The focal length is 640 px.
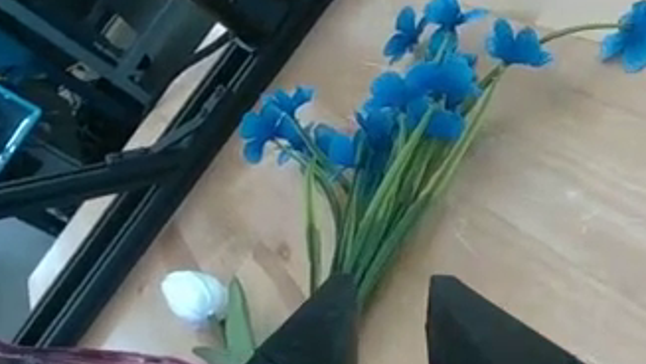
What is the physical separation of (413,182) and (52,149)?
2357 mm

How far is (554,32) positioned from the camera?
0.317m

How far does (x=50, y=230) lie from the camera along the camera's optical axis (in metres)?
2.614

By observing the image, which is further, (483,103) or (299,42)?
(299,42)

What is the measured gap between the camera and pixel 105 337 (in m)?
0.487

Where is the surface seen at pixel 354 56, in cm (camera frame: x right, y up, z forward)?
(2.2, 8.6, 43.7)

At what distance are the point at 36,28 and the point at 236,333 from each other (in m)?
2.271

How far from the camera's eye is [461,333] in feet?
0.273

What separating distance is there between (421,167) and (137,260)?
290 millimetres

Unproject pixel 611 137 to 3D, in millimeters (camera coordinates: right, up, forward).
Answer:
(121, 19, 264)

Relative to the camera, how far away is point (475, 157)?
1.026ft

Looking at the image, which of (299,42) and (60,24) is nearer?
(299,42)

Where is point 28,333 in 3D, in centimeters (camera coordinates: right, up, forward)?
(-24.6, -12.7, 53.6)

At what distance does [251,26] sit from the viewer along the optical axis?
0.491 m

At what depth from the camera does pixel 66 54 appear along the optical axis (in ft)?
7.975

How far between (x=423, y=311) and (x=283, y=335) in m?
0.219

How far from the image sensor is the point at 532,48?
28.0cm

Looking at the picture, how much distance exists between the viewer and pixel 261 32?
49.5cm

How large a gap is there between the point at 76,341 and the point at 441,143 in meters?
0.359

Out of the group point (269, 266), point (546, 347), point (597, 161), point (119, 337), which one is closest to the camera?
point (546, 347)

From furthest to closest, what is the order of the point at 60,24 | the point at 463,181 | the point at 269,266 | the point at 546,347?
the point at 60,24
the point at 269,266
the point at 463,181
the point at 546,347

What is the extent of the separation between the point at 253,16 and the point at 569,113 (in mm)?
277

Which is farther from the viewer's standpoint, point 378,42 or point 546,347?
point 378,42
